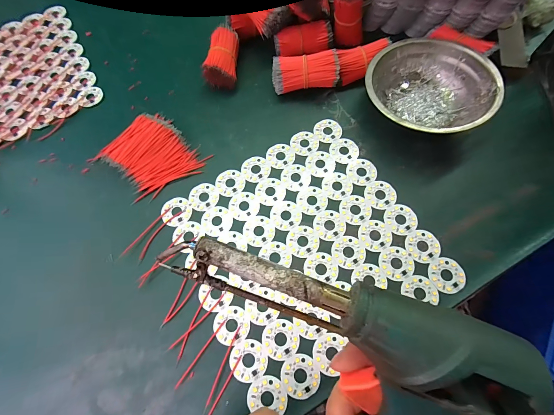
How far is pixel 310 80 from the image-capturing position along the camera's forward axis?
12.09 inches

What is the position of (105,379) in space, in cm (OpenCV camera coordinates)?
(-14.1, 14.1, 22.4)

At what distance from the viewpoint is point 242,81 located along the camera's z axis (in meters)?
0.34

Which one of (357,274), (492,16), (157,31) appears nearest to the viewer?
(357,274)

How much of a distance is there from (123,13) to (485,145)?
0.50 m

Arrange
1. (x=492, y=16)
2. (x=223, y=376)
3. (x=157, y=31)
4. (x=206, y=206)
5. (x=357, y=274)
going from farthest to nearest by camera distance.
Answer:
1. (x=157, y=31)
2. (x=492, y=16)
3. (x=206, y=206)
4. (x=357, y=274)
5. (x=223, y=376)

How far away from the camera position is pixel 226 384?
0.22 meters

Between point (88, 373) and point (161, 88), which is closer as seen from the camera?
point (88, 373)

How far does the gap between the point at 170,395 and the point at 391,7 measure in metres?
0.47

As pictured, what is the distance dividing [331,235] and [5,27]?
0.53 meters

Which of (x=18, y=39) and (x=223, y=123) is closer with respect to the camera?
(x=223, y=123)

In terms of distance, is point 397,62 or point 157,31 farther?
point 157,31

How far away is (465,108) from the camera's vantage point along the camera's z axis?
295mm

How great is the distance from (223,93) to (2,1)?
31.38 inches

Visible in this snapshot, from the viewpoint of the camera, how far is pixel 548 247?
690 mm

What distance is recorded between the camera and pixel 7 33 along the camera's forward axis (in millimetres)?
384

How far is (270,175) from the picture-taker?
11.35 inches

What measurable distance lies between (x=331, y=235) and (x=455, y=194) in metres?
0.14

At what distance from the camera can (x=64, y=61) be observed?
1.187 feet

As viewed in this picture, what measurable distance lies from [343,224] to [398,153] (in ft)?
0.34

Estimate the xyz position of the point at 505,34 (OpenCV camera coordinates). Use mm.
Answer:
(278, -210, 332)

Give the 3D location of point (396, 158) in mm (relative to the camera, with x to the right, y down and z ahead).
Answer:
(128, -52, 293)

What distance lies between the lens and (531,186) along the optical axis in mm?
273
